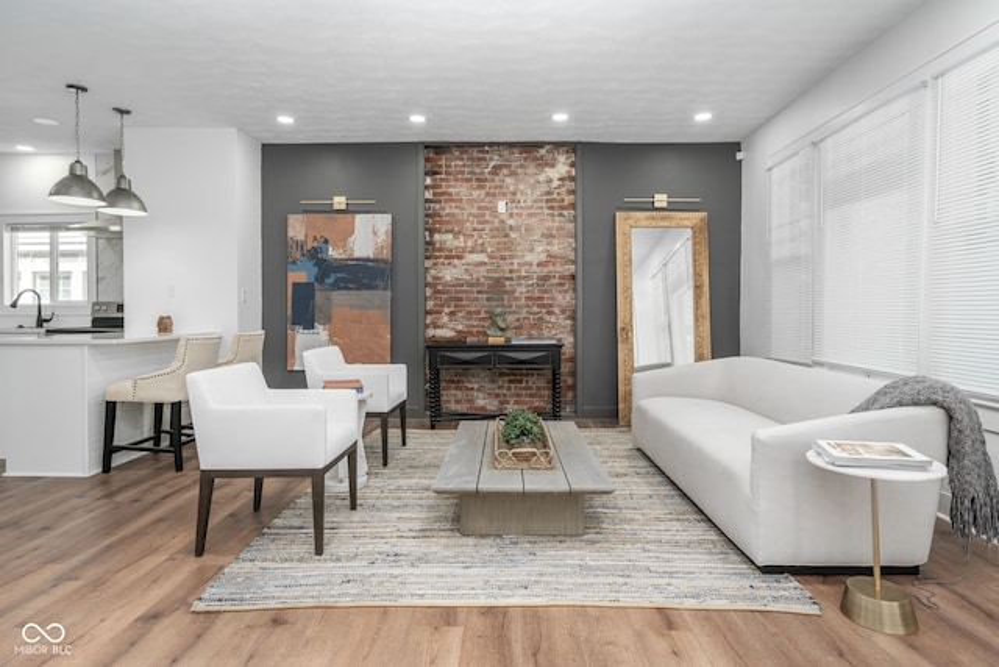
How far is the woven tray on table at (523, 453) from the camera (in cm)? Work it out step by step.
Edges: (493, 446), (552, 446)
Actual span: about 29.3 cm
Apparent span = 552 - 493 = 59 px
Focal length: about 560 px
Depth = focal length * actual span / apparent span = 560 * 29.3 / 59 = 278.1 cm
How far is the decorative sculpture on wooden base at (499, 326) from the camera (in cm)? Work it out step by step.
Edges: (494, 308), (499, 344)
Actual span: about 34.6 cm
Apparent span = sqrt((499 - 494)^2 + (344 - 308)^2) = 36 px
Depth = focal length * actual span / apparent span = 560 * 34.6 / 36 = 538.2 cm
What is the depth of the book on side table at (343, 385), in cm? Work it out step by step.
Edges: (323, 381), (363, 387)
Actual span: about 26.1 cm
Apparent span = sqrt((363 - 323)^2 + (387 - 381)^2) = 40 px
Depth = focal length * actual span / apparent span = 560 * 26.1 / 40 = 365.4 cm
